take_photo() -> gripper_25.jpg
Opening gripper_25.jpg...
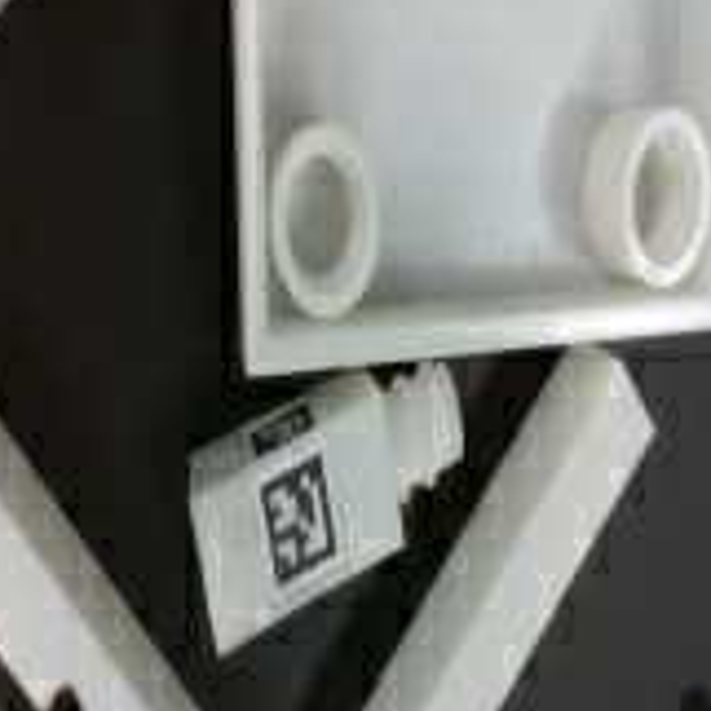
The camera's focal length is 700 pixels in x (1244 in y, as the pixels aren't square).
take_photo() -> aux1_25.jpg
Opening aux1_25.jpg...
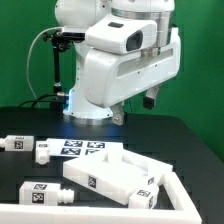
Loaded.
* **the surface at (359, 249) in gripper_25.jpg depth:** 21.5 centimeters
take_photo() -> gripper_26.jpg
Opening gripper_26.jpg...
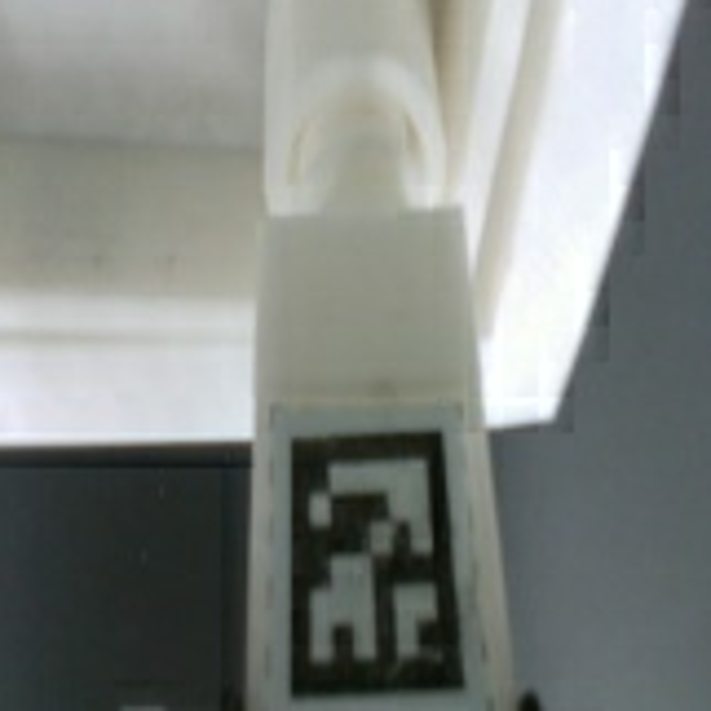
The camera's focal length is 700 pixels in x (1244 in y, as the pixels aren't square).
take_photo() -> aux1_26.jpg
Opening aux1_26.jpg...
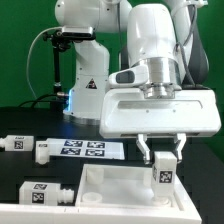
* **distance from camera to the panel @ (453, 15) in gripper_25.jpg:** 24.0 centimeters
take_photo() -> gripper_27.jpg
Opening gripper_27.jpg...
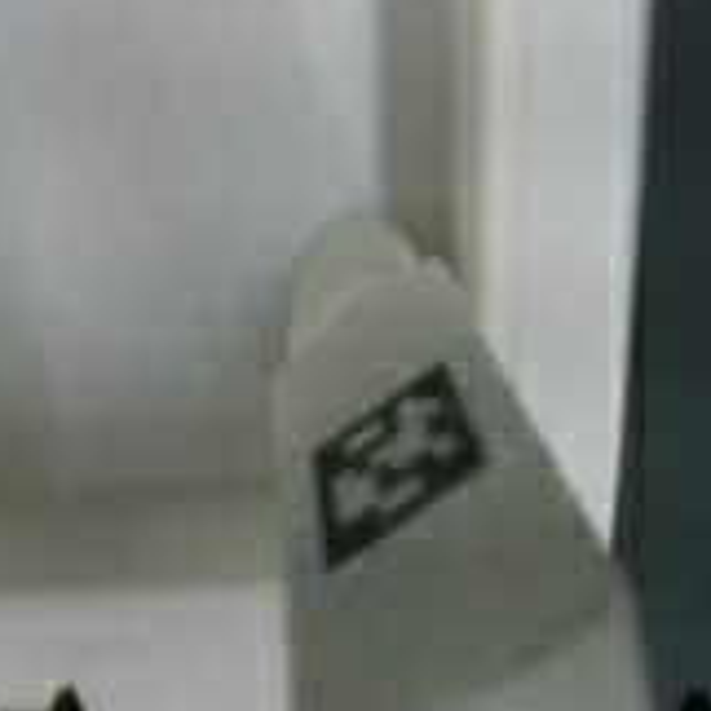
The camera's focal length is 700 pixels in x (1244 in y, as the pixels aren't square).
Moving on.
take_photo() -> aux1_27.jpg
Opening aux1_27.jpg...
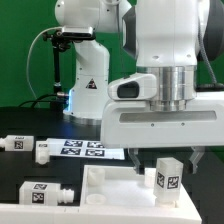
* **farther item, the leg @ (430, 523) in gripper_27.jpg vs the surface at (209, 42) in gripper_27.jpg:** The surface at (209, 42) in gripper_27.jpg
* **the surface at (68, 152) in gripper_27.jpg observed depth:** 14.0 centimeters
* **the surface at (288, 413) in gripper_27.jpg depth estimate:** 10.8 centimeters
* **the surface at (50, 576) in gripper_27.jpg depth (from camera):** 13.9 centimeters
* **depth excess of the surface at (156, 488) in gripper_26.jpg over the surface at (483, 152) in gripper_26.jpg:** 8.9 centimeters
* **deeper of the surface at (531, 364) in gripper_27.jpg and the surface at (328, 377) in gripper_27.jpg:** The surface at (531, 364) in gripper_27.jpg
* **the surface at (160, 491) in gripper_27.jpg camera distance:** 15.5 centimeters
